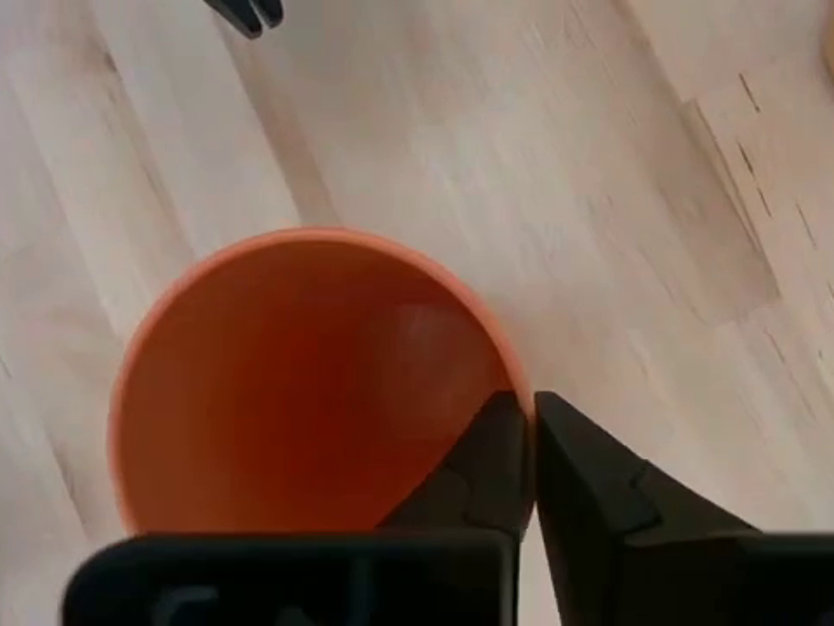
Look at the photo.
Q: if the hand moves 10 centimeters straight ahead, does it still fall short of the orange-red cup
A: no
